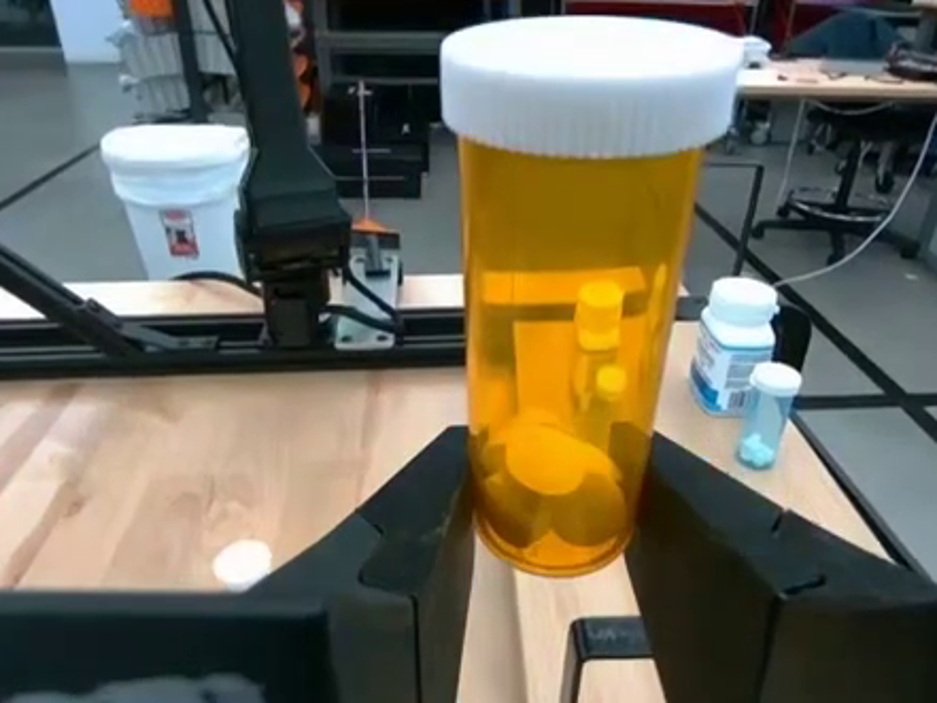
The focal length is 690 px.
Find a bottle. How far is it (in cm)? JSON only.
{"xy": [742, 298], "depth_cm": 42.8}
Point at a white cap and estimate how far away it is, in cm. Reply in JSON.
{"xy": [568, 86], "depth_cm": 6.1}
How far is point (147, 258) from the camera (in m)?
2.35
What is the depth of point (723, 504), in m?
0.07
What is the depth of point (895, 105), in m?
2.73
